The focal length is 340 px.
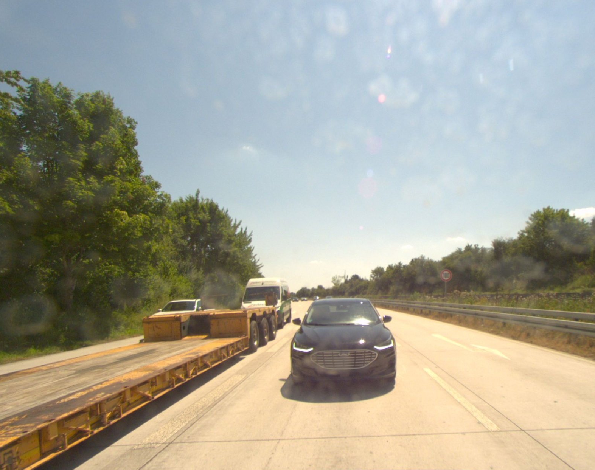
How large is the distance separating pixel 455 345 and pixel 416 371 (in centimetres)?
369

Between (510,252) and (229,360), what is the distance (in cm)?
4236

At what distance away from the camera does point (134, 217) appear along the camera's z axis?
57.7 feet

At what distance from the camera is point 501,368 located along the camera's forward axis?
6336 mm

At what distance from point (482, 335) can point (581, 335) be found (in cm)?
443

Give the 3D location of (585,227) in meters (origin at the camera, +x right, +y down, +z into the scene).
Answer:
(28.61, -0.98, 30.95)

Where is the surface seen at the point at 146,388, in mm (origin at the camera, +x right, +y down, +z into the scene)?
(-1957, 2027, 4578)

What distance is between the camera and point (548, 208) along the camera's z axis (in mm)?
35473

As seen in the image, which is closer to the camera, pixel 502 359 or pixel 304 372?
pixel 304 372

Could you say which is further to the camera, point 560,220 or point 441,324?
point 560,220

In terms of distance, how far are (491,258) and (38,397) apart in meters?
50.2

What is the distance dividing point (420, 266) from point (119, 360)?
235ft

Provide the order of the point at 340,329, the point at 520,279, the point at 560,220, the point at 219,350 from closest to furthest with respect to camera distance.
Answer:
the point at 340,329
the point at 219,350
the point at 560,220
the point at 520,279

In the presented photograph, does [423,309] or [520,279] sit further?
[520,279]

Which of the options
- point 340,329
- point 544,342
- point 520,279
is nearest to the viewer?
point 340,329

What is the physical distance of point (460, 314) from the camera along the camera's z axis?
15.3 m

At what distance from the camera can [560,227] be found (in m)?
32.5

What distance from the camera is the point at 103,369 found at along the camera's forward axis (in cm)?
627

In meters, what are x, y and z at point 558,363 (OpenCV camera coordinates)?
(5.75, 2.75, 6.45)

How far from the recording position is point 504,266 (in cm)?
4277

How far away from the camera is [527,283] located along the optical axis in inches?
1347

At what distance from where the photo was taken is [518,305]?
1207 cm

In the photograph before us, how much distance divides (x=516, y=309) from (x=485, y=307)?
11.9 ft
